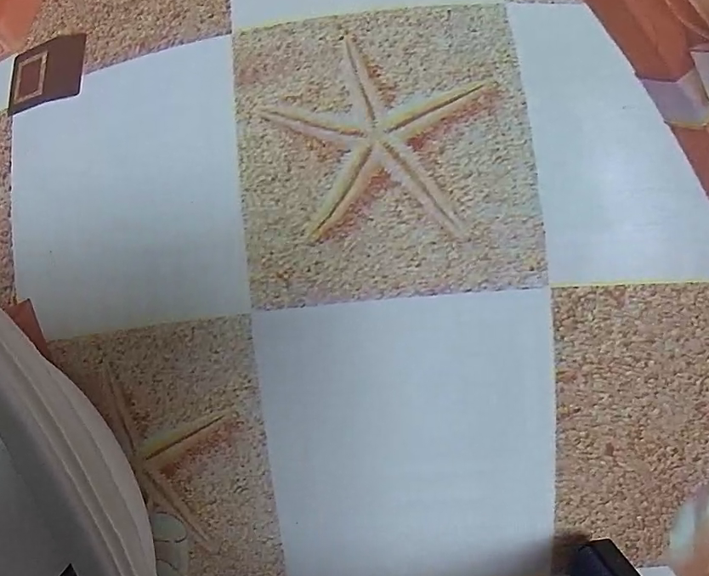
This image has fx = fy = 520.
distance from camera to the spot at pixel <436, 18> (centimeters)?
10.3 cm from the camera.
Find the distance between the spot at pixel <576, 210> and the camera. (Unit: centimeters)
9.7 cm or so.
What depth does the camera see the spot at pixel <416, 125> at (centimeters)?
About 10.2 cm.
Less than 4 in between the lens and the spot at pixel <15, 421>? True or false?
true
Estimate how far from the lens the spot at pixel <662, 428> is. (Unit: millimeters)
It's about 91 mm away.
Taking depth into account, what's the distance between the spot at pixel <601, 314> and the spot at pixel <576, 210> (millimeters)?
It comes to 21 mm.
